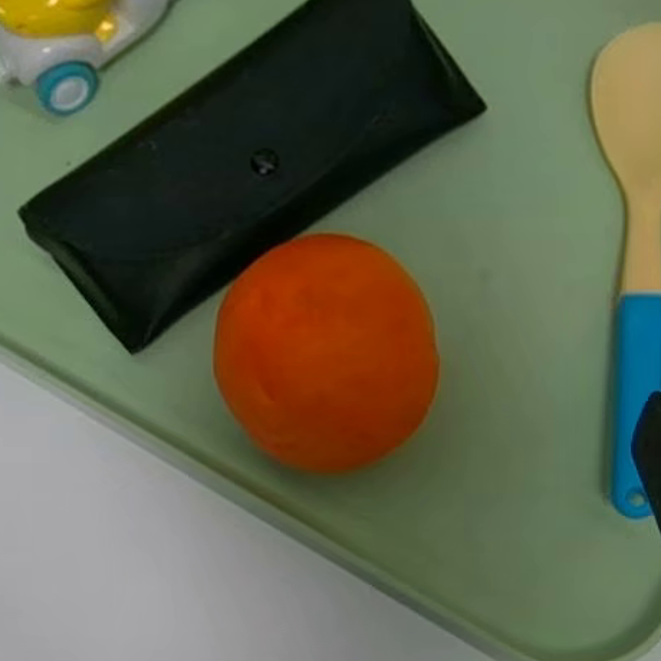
Poking the blue handle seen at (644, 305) so it moves toward the image's vertical centre line: left or right side? Answer: right
For an arm entering from the left edge of the camera's view, which of the orange seen at (325, 338) or the blue handle is first in line? Answer: the orange
With a dark bar growing down from the image's top, would the orange seen at (325, 338) stay uncovered longer than the long black pouch? Answer: yes
